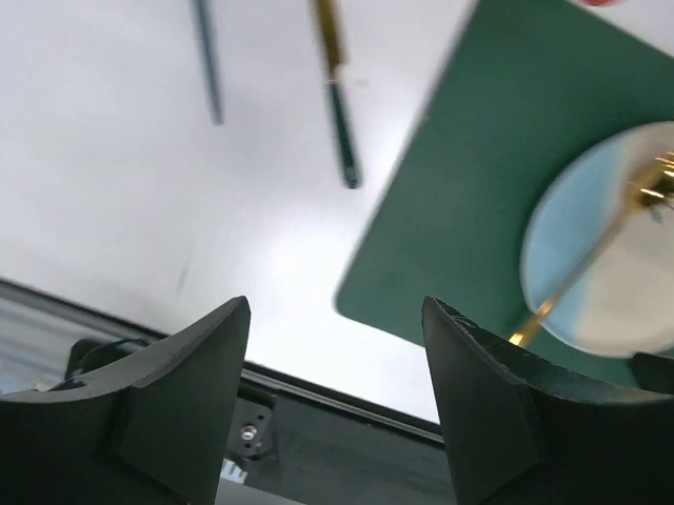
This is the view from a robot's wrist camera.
In camera coordinates, the spot at [364, 446] has a depth of 429mm.
In camera coordinates, the spot at [184, 281] has a depth of 368mm.
In camera coordinates, the spot at [642, 114] has a depth of 316mm.
In camera coordinates, the spot at [597, 270] has a depth of 356mm.
In camera coordinates, the spot at [243, 109] has a depth of 316mm.
In camera coordinates, the spot at [626, 154] has a depth of 321mm.
Relative to the camera, the spot at [302, 117] sits at a depth of 319mm.
The real-world distance between the spot at [364, 446] and the spot at [626, 154] is approximately 358mm.
